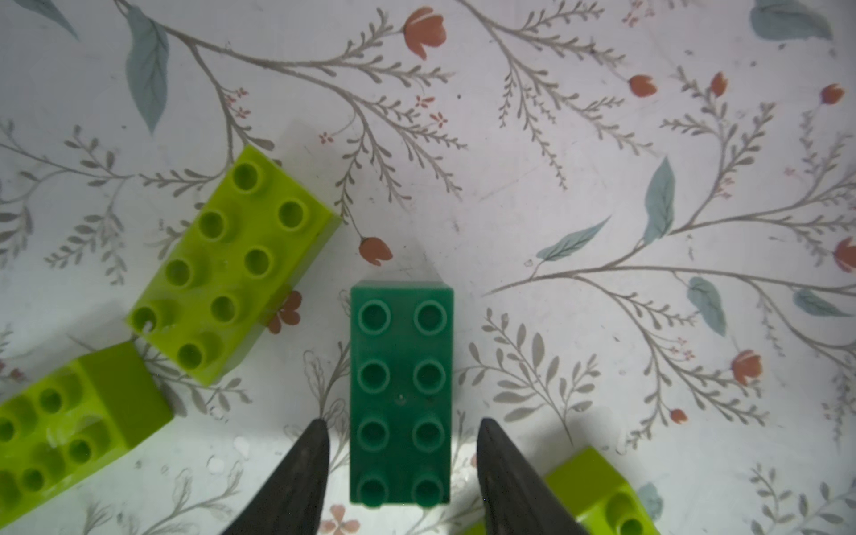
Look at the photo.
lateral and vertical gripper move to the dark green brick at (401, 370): 0.1 inches to the left and 0.9 inches up.
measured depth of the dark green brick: 3.5 inches.
